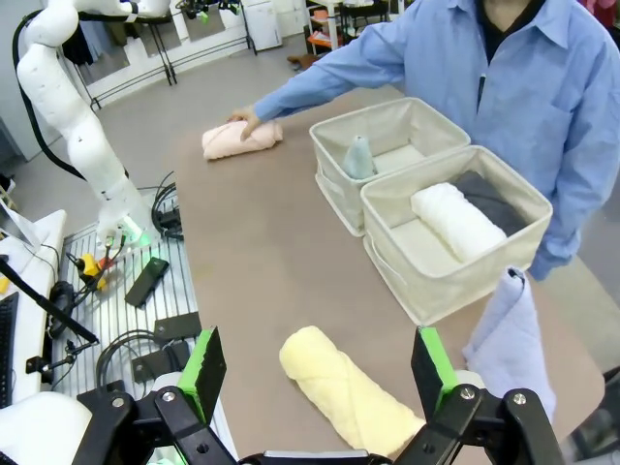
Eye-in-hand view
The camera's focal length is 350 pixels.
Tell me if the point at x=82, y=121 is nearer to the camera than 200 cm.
yep
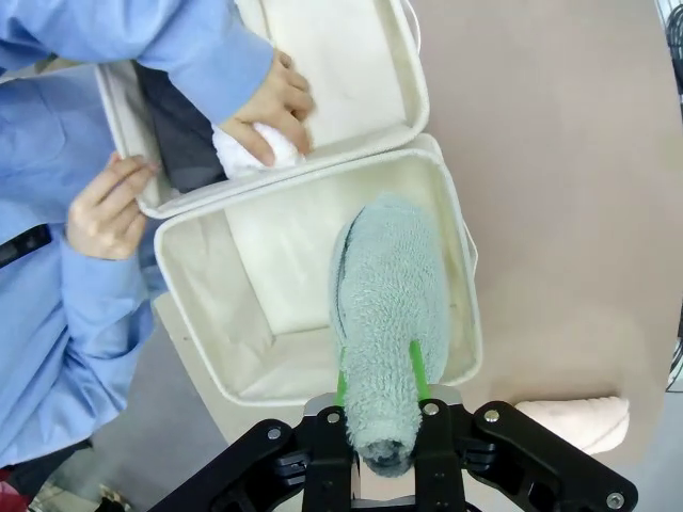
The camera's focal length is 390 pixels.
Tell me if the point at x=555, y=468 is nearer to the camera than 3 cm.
nope
